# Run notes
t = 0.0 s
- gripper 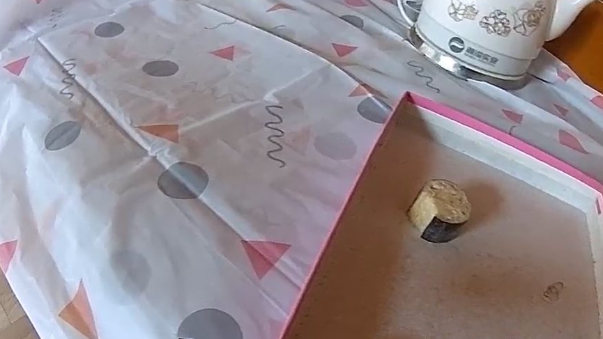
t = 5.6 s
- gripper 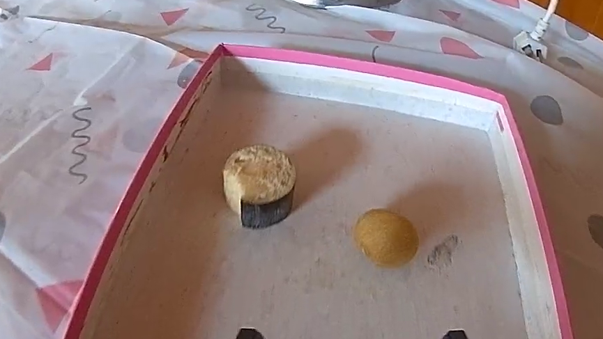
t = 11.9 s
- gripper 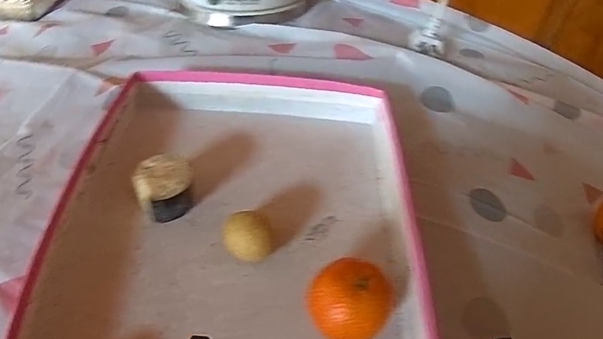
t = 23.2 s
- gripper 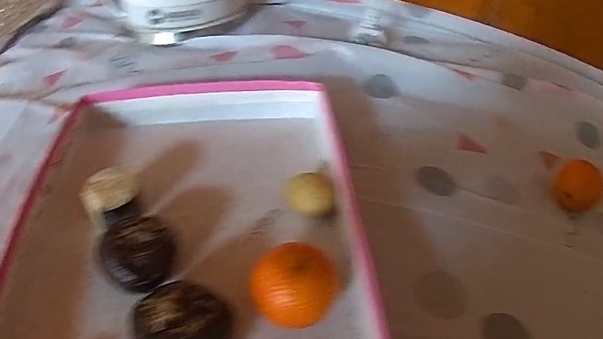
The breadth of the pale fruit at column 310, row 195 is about 1 inch.
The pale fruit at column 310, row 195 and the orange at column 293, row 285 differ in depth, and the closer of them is the orange.
